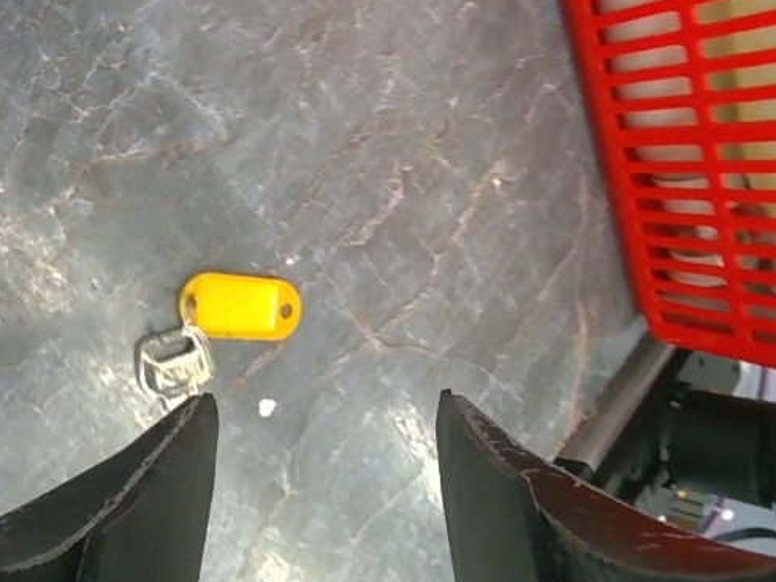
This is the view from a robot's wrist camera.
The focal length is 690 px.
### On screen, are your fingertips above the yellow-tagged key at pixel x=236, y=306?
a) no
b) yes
a) no

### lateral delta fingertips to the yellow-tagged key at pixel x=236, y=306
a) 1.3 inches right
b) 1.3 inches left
b) 1.3 inches left

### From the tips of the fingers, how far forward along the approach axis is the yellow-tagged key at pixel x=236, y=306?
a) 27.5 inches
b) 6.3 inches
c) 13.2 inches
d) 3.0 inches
d) 3.0 inches

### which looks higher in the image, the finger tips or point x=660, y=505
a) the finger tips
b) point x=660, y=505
a) the finger tips

